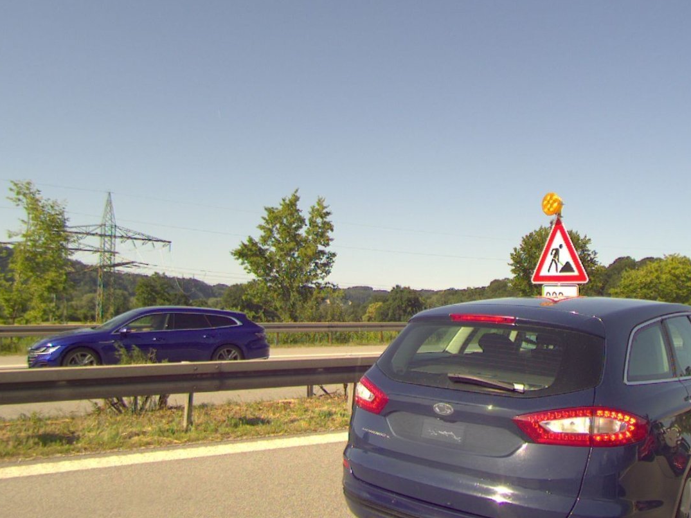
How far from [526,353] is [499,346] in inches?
11.5

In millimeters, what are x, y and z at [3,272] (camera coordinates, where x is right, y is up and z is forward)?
(-12625, -478, 23852)

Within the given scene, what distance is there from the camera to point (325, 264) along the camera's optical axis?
28.2 metres

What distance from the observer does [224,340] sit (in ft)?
44.0

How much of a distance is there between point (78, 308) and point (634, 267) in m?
39.3

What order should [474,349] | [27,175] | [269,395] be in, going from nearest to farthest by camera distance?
[474,349], [269,395], [27,175]

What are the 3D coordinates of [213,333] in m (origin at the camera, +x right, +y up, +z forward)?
(-2.77, -1.51, 13.30)

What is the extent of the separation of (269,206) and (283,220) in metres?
0.88

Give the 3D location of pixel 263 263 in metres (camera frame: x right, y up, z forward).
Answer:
(-3.62, -0.22, 28.08)

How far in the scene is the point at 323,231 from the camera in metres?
27.9

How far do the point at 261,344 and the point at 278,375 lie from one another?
7.04 meters

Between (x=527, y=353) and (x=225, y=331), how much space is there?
33.6 ft

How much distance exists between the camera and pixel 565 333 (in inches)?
118

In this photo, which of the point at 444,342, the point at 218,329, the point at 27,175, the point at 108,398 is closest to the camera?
the point at 444,342

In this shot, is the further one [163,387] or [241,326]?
[241,326]

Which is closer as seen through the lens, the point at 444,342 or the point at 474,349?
the point at 474,349

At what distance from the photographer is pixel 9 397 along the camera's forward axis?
566cm

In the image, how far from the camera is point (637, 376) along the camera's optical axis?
119 inches

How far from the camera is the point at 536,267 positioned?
34.5 ft

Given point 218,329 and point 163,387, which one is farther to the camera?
point 218,329

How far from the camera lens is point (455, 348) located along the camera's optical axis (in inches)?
172

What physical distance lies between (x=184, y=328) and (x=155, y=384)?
6.89 m

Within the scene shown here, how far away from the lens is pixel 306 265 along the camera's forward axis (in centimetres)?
2638
